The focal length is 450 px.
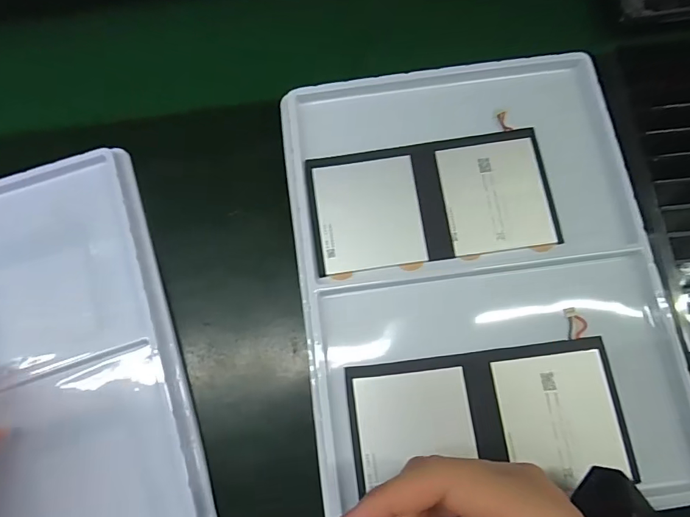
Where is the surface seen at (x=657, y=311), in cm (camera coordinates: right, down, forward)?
(20.8, 3.5, 29.8)

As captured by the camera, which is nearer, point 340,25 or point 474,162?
point 474,162

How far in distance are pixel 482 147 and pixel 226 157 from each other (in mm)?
207

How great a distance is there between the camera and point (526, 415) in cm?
29.1

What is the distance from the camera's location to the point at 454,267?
1.047 feet

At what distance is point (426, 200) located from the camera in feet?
1.067

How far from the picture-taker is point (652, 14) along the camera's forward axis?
36.7cm

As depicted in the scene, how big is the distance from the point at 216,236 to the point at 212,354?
9.5 cm

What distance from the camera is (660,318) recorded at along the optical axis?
0.972ft

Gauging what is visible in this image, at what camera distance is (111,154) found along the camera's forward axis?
362 mm

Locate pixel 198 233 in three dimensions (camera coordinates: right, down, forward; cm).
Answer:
(-12.1, -2.1, 36.9)

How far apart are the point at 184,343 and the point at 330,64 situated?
376 mm

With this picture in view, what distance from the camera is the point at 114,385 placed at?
1.059ft

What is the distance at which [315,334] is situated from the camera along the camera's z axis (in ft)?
0.999

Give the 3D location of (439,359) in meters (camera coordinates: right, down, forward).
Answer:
(0.063, 0.068, 0.301)

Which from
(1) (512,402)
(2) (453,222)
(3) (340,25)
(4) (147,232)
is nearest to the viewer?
(1) (512,402)

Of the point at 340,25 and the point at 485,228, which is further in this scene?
the point at 340,25

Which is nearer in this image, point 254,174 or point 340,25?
point 254,174

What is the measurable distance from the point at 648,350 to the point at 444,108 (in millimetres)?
222

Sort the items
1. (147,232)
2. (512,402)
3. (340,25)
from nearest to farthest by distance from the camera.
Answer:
(512,402) → (147,232) → (340,25)

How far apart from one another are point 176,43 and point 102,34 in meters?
0.079

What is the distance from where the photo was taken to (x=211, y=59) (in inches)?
21.56

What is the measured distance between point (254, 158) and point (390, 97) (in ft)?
0.397
